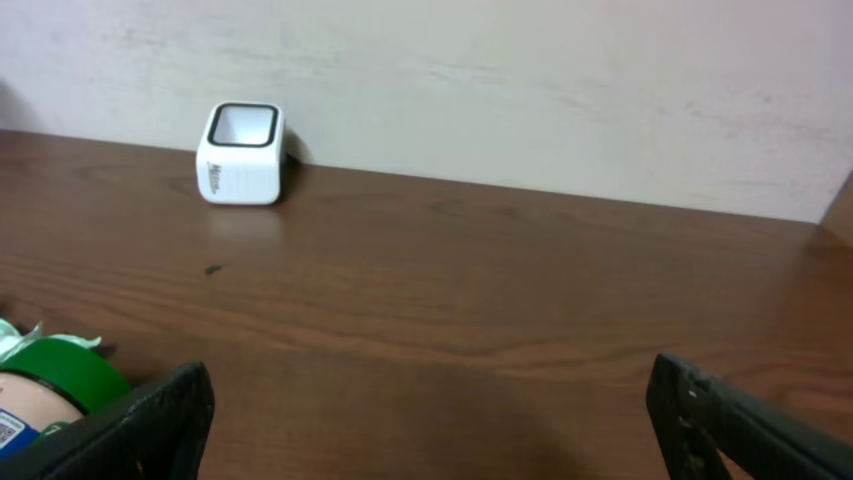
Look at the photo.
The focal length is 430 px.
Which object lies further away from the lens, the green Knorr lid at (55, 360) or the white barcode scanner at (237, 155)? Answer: The white barcode scanner
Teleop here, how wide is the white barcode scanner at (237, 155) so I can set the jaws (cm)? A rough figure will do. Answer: Approximately 9 cm
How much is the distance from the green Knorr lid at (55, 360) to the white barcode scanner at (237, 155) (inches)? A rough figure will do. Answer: Approximately 12 in
